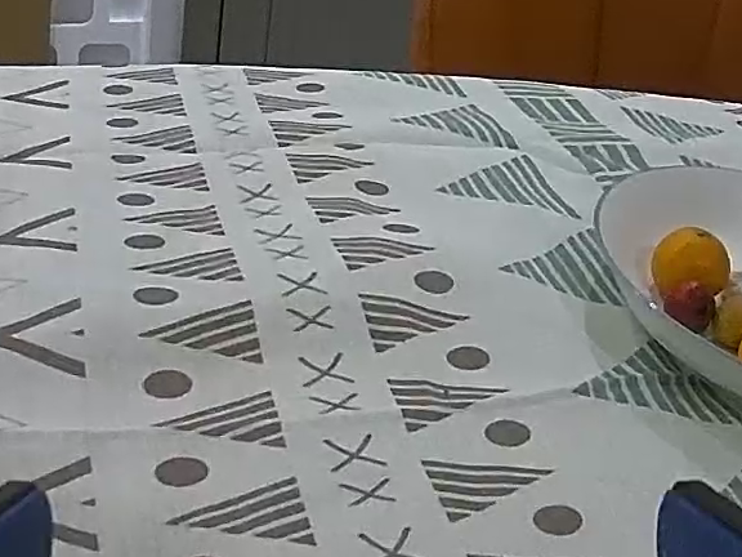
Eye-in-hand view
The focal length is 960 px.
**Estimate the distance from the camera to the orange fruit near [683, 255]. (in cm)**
44.0 cm

